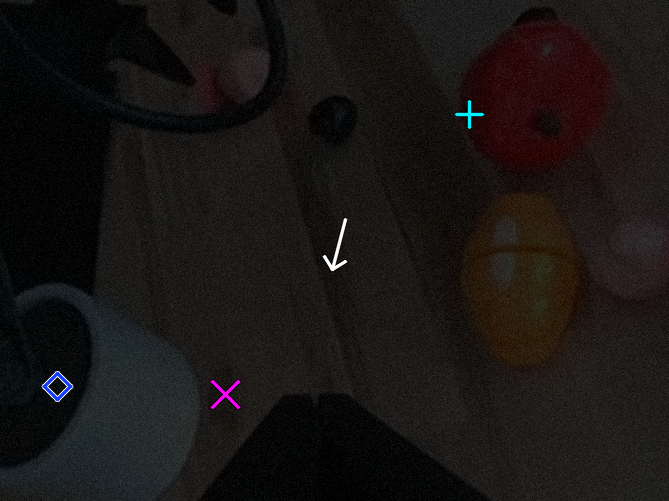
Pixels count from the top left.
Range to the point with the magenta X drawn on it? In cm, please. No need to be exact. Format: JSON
{"value_cm": 40}
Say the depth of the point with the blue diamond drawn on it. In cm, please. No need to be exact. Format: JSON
{"value_cm": 36}
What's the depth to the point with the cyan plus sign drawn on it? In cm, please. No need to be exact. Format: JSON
{"value_cm": 37}
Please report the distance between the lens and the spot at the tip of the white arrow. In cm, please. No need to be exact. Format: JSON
{"value_cm": 41}
